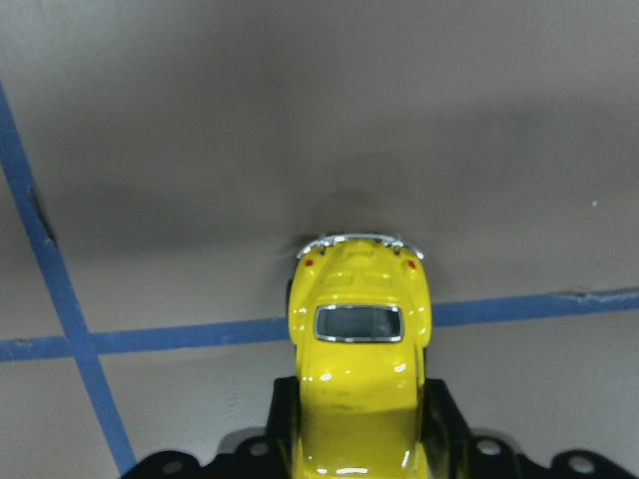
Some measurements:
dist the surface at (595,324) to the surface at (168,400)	17 centimetres
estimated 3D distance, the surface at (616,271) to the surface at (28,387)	24 centimetres
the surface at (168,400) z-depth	19 centimetres
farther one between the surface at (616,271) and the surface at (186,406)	the surface at (186,406)
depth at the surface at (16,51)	14 centimetres
